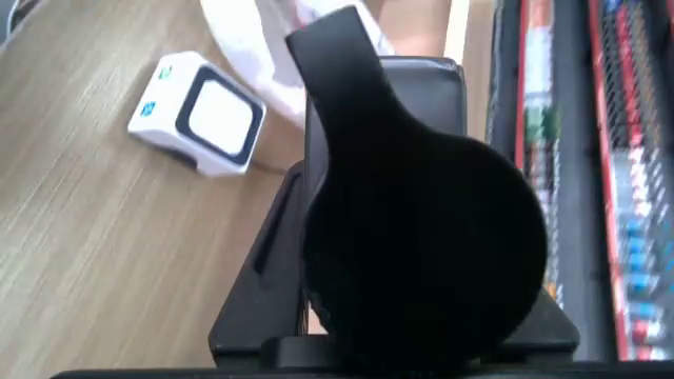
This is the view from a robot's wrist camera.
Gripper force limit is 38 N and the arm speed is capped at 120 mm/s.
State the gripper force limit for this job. 38 N
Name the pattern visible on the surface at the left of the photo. Wood grain
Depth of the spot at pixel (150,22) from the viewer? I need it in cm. 34.6 centimetres
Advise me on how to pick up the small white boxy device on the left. Grip it gently by its white sides and avoid pressing on the framed front face.
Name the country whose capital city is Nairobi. Kenya
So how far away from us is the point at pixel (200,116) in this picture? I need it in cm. 33.6 centimetres
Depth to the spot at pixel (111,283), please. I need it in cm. 31.5 centimetres
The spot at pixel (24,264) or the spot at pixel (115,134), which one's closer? The spot at pixel (24,264)
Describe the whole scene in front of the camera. A black object with a rounded end and a straight handle-like part fills the middle of the view, over other dark parts. To the left, a small white device with a black-framed pale face sits on a wooden-looking surface near some whitish translucent material. On the right are dark racks or trays with red edges, holding many small colourful items that look blurry.
